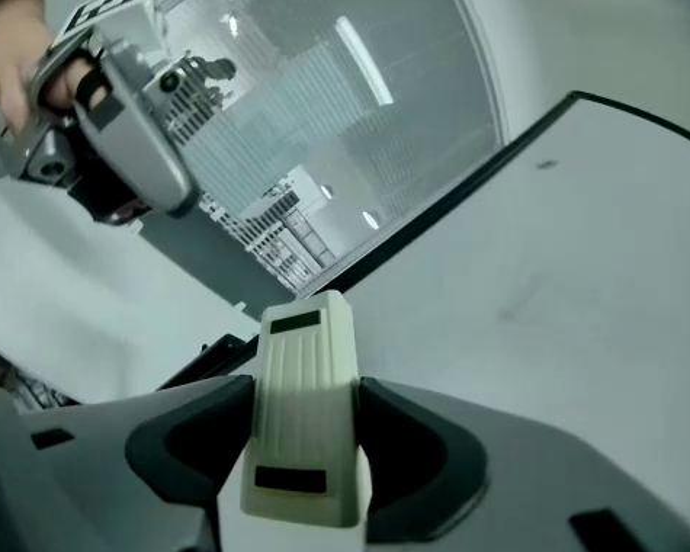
Under 70 millimeters from the camera, the eraser seen at x=304, y=407?
[a] No
[b] Yes
a
the depth at the point at x=281, y=365?
[a] 365 millimeters
[b] 97 millimeters
[c] 50 millimeters
[d] 188 millimeters
b
How distant is the eraser seen at x=304, y=407 from the point at x=397, y=111?
[a] 237 millimeters
[b] 485 millimeters
[c] 994 millimeters
[d] 2034 millimeters
c
the point at x=135, y=330 or the point at x=481, y=368 nearer to camera
[a] the point at x=481, y=368
[b] the point at x=135, y=330
a
So how far away from us is the point at x=208, y=205 in this picture?
[a] 677 millimeters
[b] 1457 millimeters
[c] 6748 millimeters
[d] 3135 millimeters
a
How far from the point at x=135, y=169 is the point at x=481, y=368?
[a] 97 millimeters
[b] 449 millimeters
[c] 966 millimeters
[d] 208 millimeters
d
